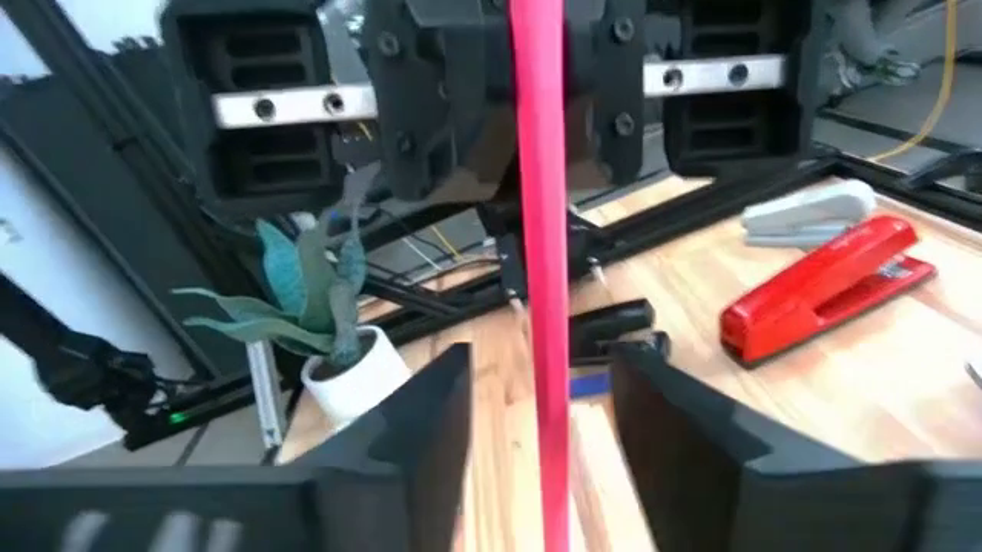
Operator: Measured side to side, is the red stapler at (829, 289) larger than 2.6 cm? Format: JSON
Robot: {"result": true}
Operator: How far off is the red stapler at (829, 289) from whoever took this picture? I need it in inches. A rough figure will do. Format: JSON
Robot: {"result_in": 15}
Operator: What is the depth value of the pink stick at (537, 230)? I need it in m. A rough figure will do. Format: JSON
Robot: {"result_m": 0.09}
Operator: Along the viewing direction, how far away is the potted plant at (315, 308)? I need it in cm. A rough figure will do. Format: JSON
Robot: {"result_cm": 46}
